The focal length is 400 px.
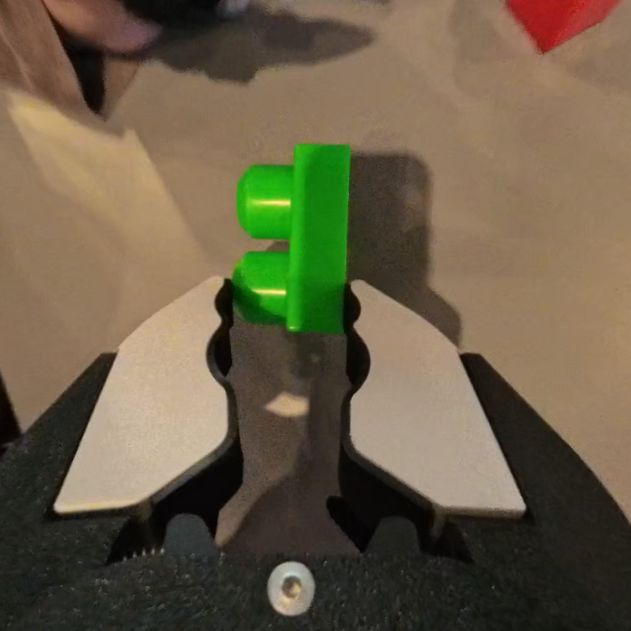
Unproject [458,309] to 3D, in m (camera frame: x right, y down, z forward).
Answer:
(0.062, -0.003, 0.180)

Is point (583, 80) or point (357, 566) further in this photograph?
point (583, 80)

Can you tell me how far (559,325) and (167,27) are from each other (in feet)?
0.795

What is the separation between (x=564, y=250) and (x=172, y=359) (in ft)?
0.555

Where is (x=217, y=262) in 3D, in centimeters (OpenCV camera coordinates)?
(-4.9, -2.6, 19.2)

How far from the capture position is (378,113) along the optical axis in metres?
0.192

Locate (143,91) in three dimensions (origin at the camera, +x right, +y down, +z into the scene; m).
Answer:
(-0.091, -0.118, 0.204)

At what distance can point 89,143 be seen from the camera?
204 millimetres

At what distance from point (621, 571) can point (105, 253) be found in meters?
0.216

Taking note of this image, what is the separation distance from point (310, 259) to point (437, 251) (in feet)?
0.257

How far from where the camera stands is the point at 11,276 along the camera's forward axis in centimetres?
20.1

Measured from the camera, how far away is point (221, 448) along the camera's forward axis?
0.227ft

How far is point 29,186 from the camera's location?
0.205 metres

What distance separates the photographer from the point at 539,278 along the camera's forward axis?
0.178m

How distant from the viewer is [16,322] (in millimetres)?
199

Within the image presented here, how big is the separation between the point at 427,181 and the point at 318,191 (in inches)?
3.04

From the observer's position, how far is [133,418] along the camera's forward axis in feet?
0.243

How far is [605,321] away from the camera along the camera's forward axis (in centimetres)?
17.4

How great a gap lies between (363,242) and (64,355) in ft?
0.522
